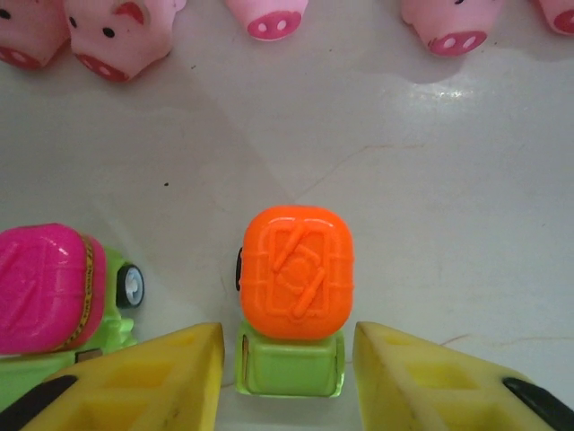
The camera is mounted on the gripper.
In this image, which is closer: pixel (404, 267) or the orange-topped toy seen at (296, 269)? the orange-topped toy seen at (296, 269)
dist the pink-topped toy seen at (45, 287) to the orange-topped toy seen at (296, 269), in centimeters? I'd say 5.5 centimeters.
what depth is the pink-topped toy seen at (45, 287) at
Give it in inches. It's 3.0 inches away.
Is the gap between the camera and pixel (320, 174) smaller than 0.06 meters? No.
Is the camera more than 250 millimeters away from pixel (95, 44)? No.
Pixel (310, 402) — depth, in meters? Roughly 0.104 meters from the viewpoint.
